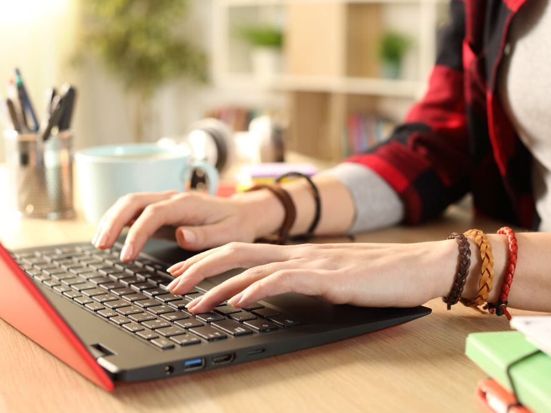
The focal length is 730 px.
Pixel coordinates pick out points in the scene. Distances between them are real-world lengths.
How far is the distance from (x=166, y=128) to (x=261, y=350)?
3833 mm

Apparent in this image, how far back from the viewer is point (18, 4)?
3508 mm

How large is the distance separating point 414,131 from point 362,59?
2.42 m

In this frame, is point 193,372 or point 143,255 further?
point 143,255

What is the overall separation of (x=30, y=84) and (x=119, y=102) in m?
0.54

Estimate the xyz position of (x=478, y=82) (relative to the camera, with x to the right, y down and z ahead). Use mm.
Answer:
(275, -167, 987)

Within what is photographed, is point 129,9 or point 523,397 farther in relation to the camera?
point 129,9

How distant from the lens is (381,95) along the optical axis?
3.55m

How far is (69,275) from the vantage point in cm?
69

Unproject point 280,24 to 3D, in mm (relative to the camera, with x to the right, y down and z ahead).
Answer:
(25, -989, 3940)

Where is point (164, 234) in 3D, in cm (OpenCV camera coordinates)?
(-12, 3, 81)

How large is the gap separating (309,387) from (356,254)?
0.52 feet

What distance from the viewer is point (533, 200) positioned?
102 cm

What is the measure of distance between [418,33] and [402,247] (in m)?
2.87

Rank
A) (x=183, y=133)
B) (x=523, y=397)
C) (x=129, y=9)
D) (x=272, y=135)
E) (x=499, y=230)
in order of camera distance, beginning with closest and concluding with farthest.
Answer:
(x=523, y=397) → (x=499, y=230) → (x=272, y=135) → (x=129, y=9) → (x=183, y=133)

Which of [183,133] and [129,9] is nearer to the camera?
[129,9]

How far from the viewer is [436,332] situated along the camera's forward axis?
59 centimetres

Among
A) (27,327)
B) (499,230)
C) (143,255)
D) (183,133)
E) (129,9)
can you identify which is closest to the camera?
(27,327)

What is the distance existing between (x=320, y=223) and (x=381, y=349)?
1.22ft

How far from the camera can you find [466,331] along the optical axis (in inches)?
23.4

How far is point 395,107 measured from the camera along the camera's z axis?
354 cm

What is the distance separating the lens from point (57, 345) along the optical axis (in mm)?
493

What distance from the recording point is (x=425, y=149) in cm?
102
